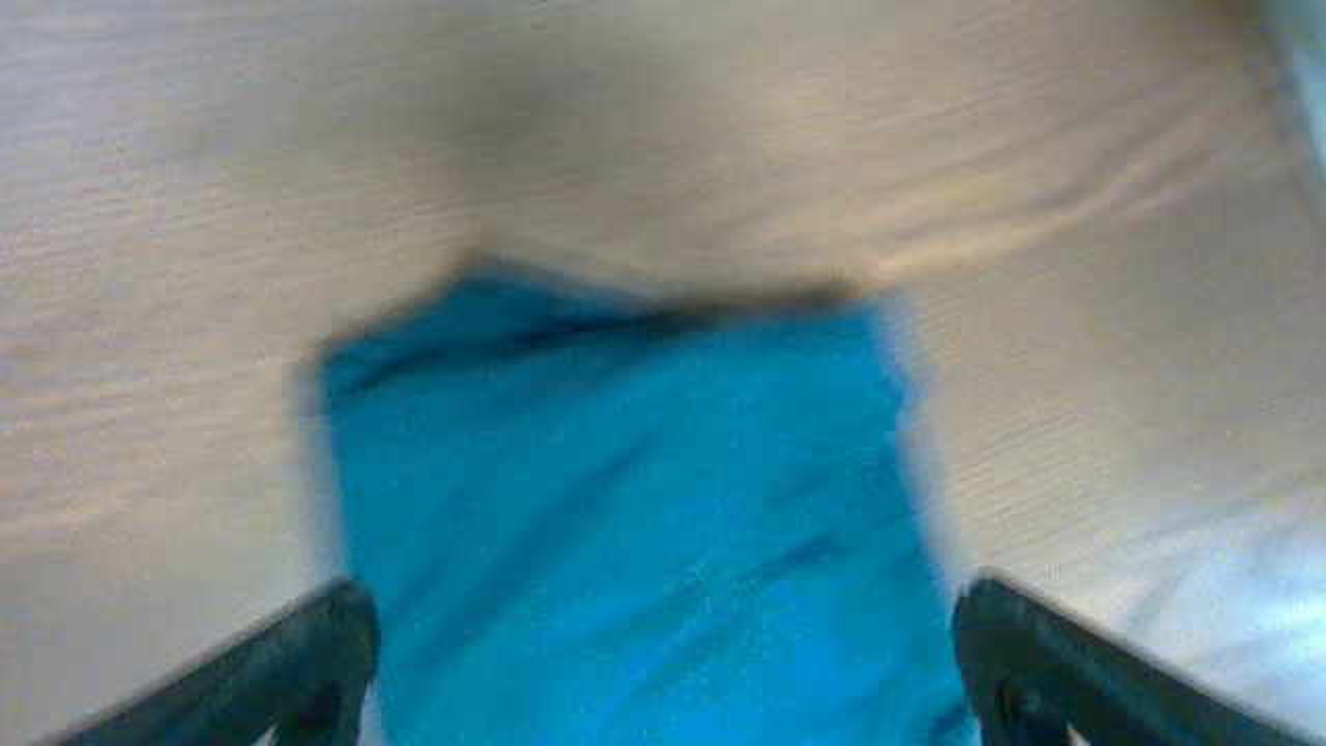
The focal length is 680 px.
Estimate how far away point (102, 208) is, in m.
0.27
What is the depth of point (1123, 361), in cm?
34.3
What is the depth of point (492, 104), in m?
0.30
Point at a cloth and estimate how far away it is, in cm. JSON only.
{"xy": [637, 558], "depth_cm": 29.4}
